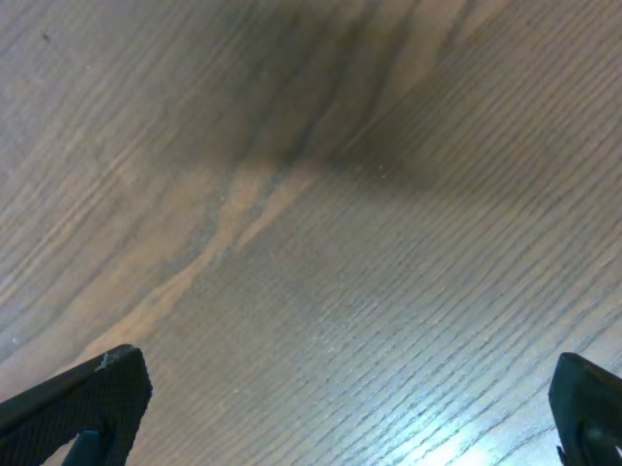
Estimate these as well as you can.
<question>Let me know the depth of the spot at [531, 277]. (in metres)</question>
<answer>Approx. 0.191 metres.</answer>
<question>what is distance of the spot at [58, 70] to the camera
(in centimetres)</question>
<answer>Approx. 26.1 centimetres.</answer>
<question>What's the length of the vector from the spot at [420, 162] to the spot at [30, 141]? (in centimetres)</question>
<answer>Approx. 23.3 centimetres.</answer>
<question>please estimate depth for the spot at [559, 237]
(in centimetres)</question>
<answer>Approx. 18.8 centimetres.</answer>
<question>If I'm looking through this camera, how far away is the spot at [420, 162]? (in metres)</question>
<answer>Approx. 0.205 metres.</answer>
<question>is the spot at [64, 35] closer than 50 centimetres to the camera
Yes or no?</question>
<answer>Yes.</answer>
